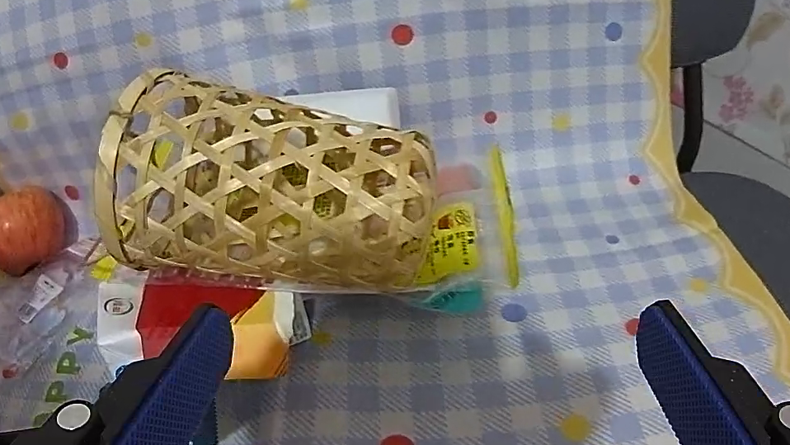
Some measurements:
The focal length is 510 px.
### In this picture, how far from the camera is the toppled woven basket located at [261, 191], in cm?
18.1 cm

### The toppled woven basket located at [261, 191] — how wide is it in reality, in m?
0.076 m

